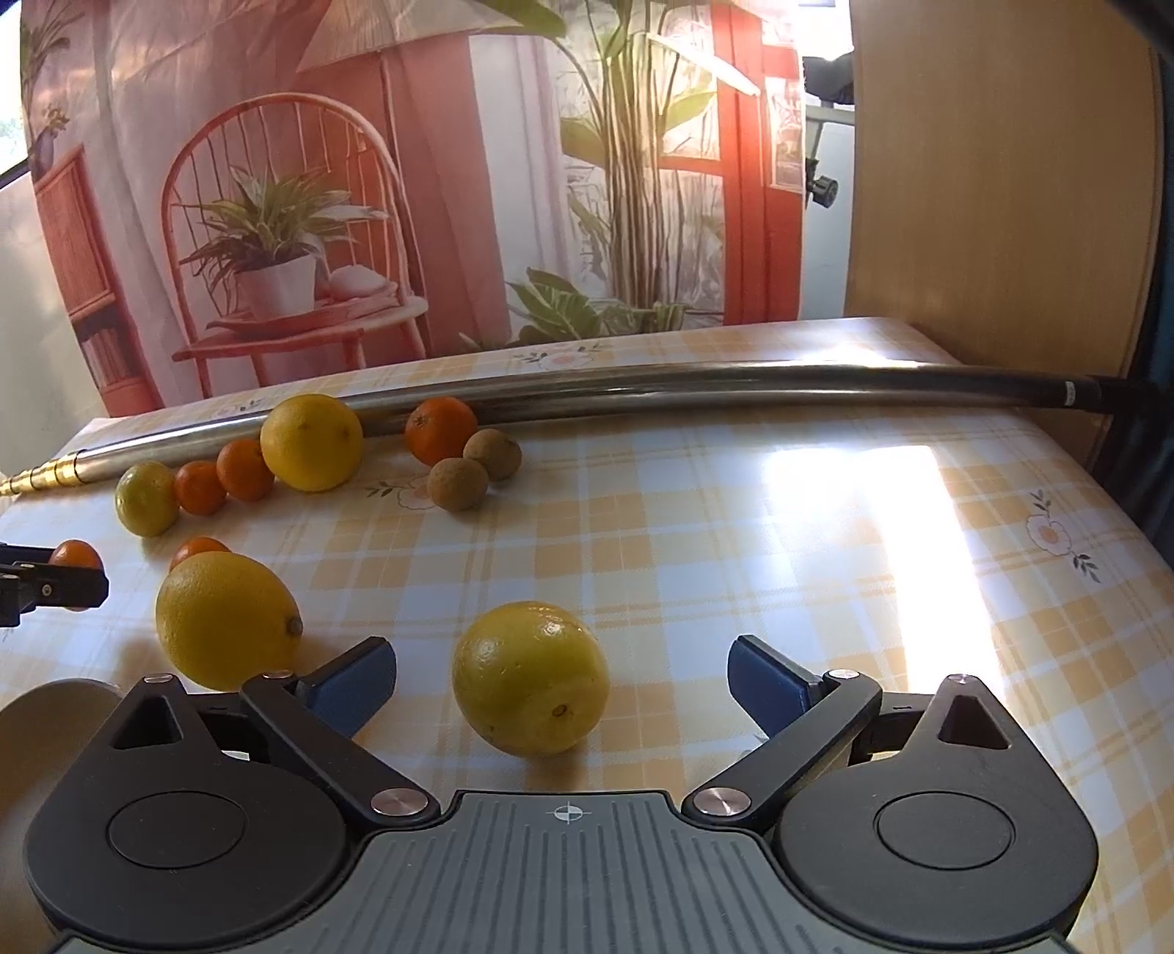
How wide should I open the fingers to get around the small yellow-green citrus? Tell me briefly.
Looks like 4.7 cm.
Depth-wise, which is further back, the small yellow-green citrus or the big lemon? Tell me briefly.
That would be the big lemon.
